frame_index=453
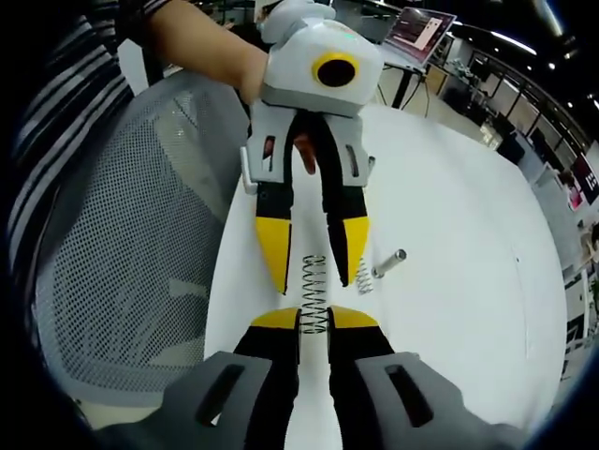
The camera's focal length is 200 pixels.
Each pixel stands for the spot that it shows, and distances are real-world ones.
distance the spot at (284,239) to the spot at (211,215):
177 millimeters
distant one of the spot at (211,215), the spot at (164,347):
the spot at (211,215)
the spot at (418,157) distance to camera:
361 millimeters
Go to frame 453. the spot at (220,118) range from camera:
261 millimeters
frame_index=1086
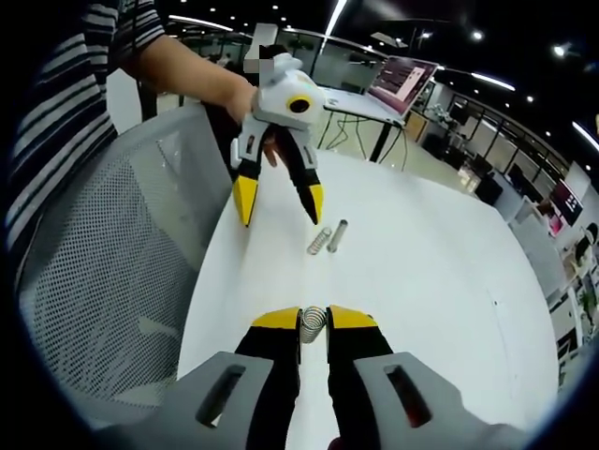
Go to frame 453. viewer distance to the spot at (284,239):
120 millimeters
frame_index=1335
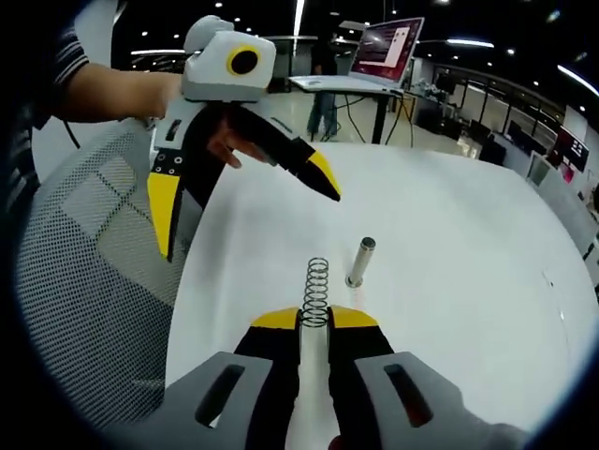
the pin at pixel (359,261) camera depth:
156 millimeters
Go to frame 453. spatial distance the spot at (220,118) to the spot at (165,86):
113 millimeters
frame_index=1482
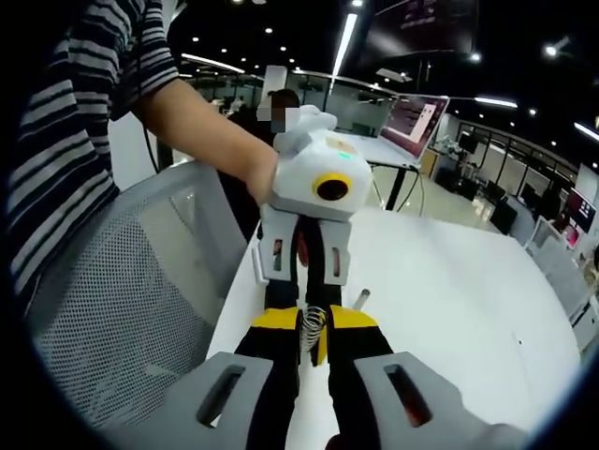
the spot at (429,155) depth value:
4025 millimeters
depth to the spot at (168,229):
204 millimeters
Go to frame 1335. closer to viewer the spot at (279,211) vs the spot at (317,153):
the spot at (317,153)
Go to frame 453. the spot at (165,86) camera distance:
155 millimeters
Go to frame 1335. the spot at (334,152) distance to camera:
408 millimeters
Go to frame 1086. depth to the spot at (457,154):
3661 millimeters
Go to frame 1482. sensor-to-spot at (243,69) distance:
4114 millimeters
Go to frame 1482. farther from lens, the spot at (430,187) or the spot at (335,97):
the spot at (335,97)
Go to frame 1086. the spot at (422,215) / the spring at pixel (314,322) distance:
438 millimeters
